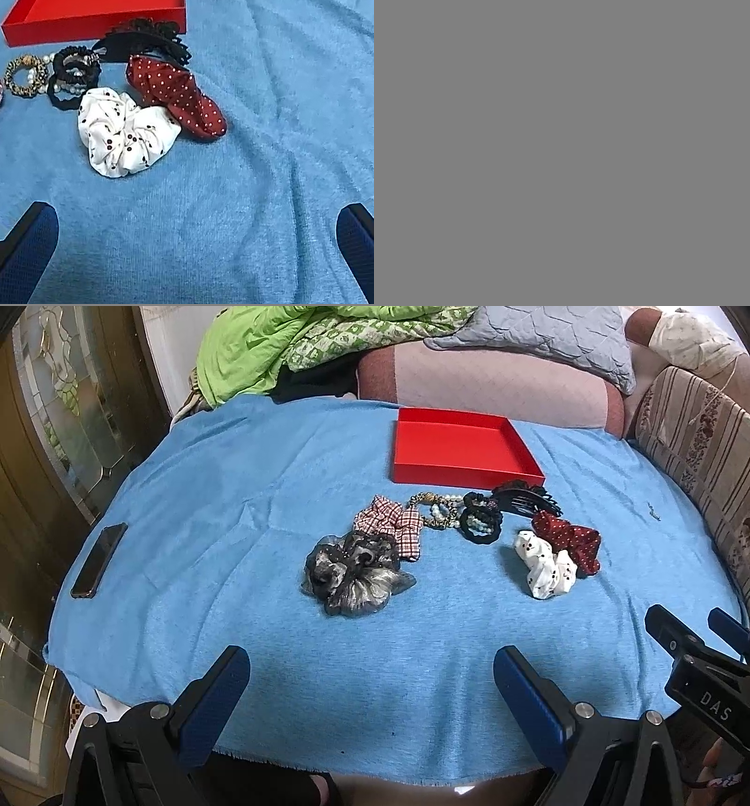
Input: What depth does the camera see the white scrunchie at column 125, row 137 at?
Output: The depth is 251 millimeters.
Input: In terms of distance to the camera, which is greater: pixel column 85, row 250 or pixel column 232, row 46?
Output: Pixel column 232, row 46 is further.
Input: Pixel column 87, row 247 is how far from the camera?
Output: It's 241 millimeters away.
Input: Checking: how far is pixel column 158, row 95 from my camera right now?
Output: About 263 millimeters from the camera.
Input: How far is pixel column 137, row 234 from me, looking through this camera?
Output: Approximately 246 millimeters.
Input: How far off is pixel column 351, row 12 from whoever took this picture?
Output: It's about 396 millimeters away.
